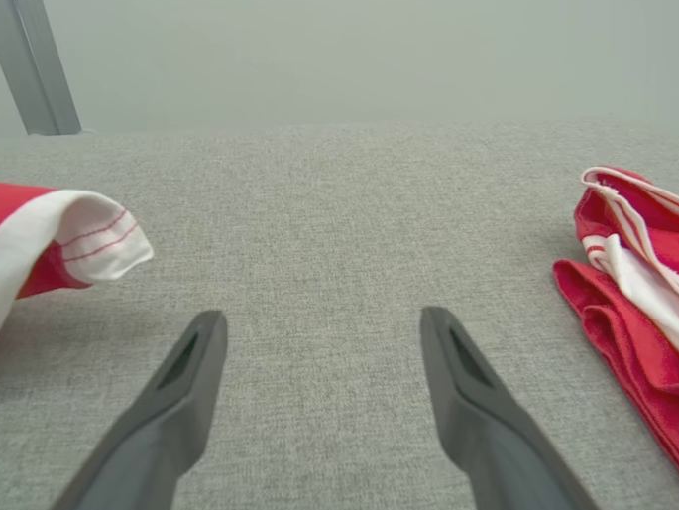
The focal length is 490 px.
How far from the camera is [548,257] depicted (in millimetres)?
236

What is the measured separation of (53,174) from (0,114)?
1.449 ft

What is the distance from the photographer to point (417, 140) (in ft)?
1.122

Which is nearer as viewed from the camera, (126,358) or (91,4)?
(126,358)

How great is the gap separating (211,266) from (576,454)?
0.512 ft

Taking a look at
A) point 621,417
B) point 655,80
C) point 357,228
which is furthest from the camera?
point 655,80

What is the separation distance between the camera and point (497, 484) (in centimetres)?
7.1

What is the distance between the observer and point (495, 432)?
0.250 feet

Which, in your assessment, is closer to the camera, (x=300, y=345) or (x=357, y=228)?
(x=300, y=345)

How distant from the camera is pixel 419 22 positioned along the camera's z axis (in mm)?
609

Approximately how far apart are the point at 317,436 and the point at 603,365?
0.112 metres

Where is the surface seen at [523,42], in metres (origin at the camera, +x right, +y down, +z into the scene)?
(0.230, -0.265, 0.640)

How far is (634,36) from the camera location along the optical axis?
0.655 meters

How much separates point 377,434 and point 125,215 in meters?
0.105

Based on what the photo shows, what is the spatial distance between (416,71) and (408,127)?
0.320 m

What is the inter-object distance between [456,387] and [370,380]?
0.091 meters

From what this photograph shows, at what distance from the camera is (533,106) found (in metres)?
0.696

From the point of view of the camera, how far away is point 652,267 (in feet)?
0.634

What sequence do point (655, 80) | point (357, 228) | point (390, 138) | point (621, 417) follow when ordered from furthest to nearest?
1. point (655, 80)
2. point (390, 138)
3. point (357, 228)
4. point (621, 417)

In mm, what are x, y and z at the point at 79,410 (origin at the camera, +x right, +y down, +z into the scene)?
(-87, 52, 155)

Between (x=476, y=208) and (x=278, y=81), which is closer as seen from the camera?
(x=476, y=208)

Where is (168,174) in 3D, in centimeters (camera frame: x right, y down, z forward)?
(-10.0, -4.7, 28.3)

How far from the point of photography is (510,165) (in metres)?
0.315
